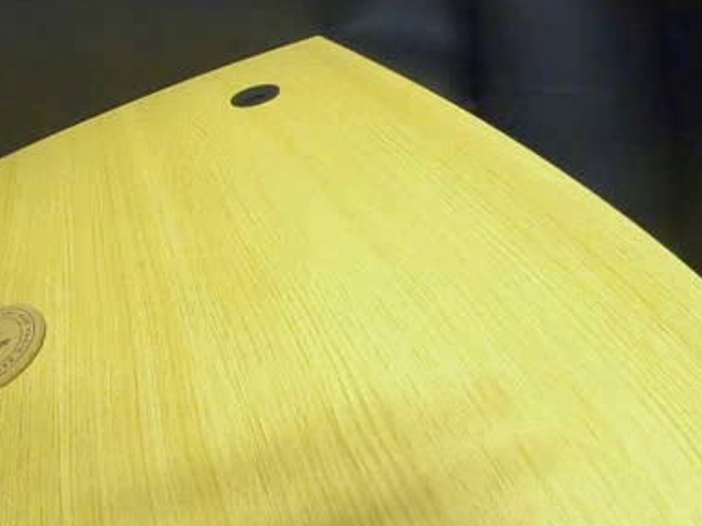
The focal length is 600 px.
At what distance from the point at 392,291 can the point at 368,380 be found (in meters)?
0.069

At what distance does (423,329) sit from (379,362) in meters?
0.031

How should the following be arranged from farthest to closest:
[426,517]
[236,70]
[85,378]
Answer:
[236,70] → [85,378] → [426,517]

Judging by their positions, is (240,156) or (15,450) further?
(240,156)

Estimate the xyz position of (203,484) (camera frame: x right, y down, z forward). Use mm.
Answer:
(-62, 115, 244)

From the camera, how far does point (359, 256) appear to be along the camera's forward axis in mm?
358

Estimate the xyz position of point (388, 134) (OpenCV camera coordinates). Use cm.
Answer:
(3.6, -11.8, 47.5)

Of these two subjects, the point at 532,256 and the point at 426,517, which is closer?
the point at 426,517

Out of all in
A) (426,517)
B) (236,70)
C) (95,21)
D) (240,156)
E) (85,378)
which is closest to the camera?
(426,517)

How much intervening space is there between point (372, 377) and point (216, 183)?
0.260m

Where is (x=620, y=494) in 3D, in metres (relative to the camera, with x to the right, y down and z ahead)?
(0.120, 0.098, 0.207)

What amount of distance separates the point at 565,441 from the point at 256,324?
18.2 cm

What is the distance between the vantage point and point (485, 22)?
0.640m

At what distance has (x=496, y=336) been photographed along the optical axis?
28.8 cm

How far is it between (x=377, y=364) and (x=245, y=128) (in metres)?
0.338

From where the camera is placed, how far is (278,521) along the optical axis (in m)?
0.224

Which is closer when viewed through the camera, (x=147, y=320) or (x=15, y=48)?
(x=147, y=320)

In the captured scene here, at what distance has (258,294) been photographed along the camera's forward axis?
1.141 feet

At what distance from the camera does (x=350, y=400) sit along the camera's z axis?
27.3cm

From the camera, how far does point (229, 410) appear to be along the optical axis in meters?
0.279

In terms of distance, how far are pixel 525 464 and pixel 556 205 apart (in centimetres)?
19.6

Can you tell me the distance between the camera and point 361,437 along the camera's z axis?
0.254 metres

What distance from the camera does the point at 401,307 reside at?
31.7cm
